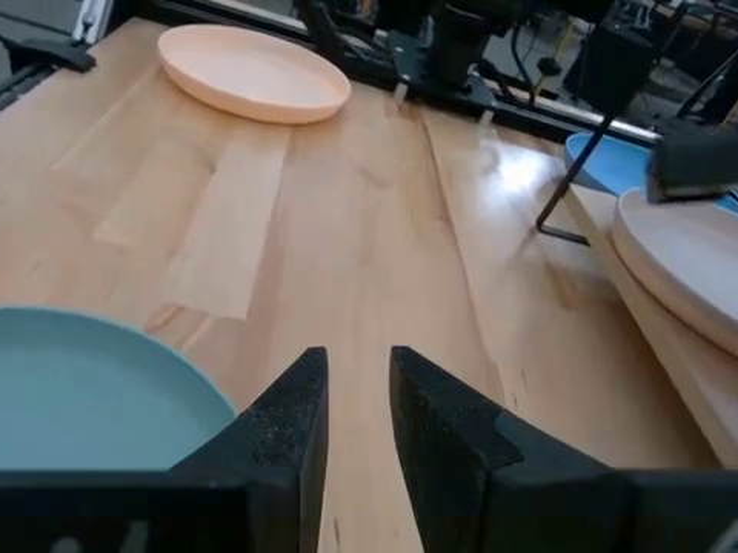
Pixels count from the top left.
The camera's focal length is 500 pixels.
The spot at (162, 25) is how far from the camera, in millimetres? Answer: 524 mm
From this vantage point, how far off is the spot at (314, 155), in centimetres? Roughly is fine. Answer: 41 cm
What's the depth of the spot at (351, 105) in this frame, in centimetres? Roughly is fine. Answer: 52 cm
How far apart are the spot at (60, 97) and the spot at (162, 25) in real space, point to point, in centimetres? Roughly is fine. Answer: 22 cm
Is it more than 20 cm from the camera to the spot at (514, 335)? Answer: yes
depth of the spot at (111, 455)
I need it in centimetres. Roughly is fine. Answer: 18 cm
